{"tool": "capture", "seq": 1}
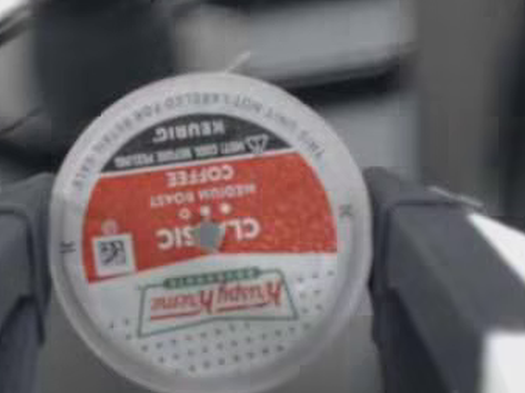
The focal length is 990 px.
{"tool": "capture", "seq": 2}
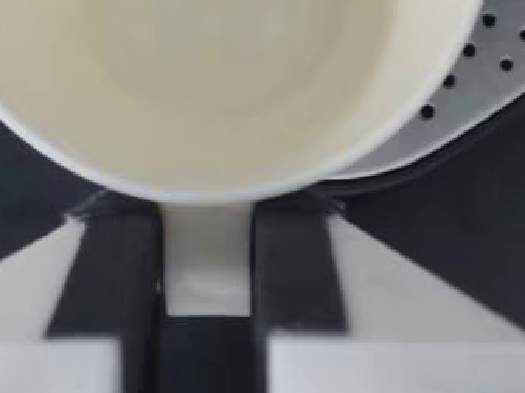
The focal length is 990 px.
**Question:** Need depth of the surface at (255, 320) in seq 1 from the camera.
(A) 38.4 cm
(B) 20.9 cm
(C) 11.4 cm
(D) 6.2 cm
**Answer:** (C) 11.4 cm

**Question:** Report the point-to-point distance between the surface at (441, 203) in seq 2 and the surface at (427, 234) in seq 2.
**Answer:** 0.9 cm

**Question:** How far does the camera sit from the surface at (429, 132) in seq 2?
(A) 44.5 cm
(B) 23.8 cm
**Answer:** (B) 23.8 cm

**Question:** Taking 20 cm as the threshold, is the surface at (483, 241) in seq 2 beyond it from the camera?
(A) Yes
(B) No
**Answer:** (A) Yes

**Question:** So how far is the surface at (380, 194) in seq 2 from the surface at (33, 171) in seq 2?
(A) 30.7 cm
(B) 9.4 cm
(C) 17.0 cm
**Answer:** (B) 9.4 cm

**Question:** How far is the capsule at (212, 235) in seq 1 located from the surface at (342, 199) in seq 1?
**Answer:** 1.5 cm

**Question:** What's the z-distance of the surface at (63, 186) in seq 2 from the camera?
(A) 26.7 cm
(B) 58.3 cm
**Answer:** (A) 26.7 cm

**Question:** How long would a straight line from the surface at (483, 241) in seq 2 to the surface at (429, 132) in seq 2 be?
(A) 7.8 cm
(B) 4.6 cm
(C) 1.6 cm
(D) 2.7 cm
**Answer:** (B) 4.6 cm

